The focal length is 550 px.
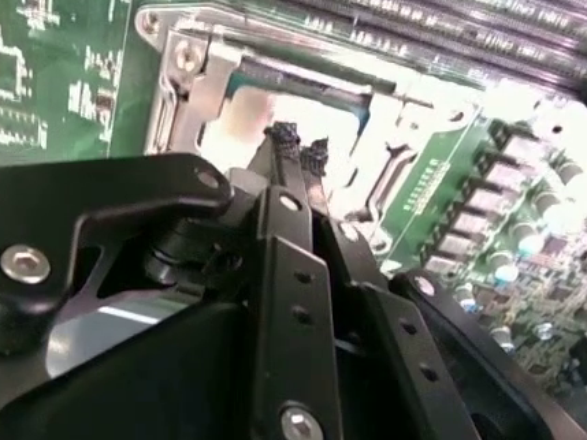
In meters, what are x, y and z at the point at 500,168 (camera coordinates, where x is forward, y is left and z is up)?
(0.173, -0.063, 0.016)

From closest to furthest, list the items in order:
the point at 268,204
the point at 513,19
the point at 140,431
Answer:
the point at 140,431 < the point at 268,204 < the point at 513,19

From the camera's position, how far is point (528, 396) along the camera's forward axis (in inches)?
3.92

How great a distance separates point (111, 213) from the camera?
0.09 metres

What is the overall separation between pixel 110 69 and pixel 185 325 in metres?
0.11

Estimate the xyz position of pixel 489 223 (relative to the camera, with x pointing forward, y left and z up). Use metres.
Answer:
(0.196, -0.067, -0.001)

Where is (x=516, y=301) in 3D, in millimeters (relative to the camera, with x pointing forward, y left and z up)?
(221, -86, -32)

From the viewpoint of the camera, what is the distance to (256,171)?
0.484 ft

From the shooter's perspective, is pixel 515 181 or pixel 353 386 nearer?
pixel 353 386

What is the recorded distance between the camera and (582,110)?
0.553ft

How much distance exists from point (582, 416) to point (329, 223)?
184 millimetres

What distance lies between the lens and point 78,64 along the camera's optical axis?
6.21 inches

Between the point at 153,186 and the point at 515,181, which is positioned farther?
the point at 515,181

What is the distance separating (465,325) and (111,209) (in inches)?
2.90

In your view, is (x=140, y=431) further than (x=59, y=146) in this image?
No

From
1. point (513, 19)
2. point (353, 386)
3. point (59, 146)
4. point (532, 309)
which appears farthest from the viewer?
point (532, 309)

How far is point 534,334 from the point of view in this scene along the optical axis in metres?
0.23

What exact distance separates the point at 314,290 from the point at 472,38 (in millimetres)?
99

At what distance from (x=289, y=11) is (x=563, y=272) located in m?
0.14

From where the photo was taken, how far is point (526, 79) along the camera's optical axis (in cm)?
15.9

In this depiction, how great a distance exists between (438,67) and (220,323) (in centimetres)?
10.9

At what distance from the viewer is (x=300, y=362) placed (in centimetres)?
7.3

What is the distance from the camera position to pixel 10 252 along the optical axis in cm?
7.0
